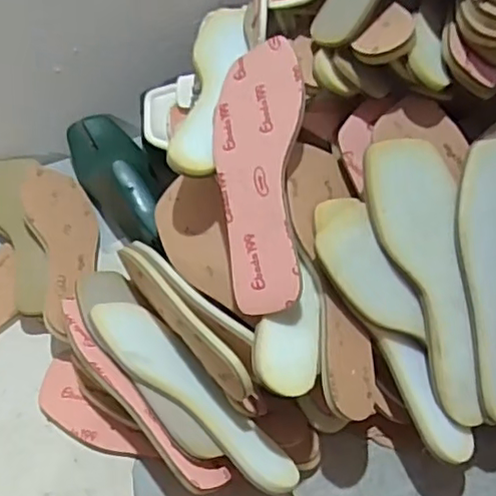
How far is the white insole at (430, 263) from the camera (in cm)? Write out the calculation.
Opposite edges: (419, 138), (452, 418)
Actual size ≈ 23.5 cm
Apparent size = √((452 - 419)² + (418 - 138)²) = 282 px
Focal length ≈ 610 px
Depth = focal length × actual size / apparent size = 610 × 23.5 / 282 = 50.8 cm
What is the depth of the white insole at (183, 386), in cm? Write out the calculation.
Opposite edges: (100, 303), (290, 492)
Actual size ≈ 24.2 cm
Apparent size = √((290 - 100)² + (492 - 303)²) = 268 px
Depth = focal length × actual size / apparent size = 610 × 24.2 / 268 = 55.1 cm
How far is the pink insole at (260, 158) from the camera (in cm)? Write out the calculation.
Opposite edges: (262, 42), (255, 317)
Actual size ≈ 22.9 cm
Apparent size = √((262 - 255)² + (317 - 42)²) = 275 px
Depth = focal length × actual size / apparent size = 610 × 22.9 / 275 = 50.8 cm
